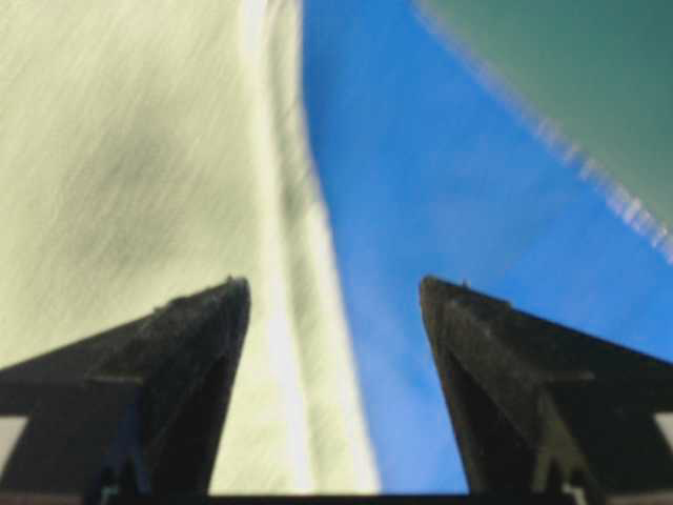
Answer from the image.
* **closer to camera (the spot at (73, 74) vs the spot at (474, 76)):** spot at (73, 74)
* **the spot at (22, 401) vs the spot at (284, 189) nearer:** spot at (22, 401)
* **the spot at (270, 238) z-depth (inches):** 10.8
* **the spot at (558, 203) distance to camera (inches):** 12.1
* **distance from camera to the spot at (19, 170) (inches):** 9.8
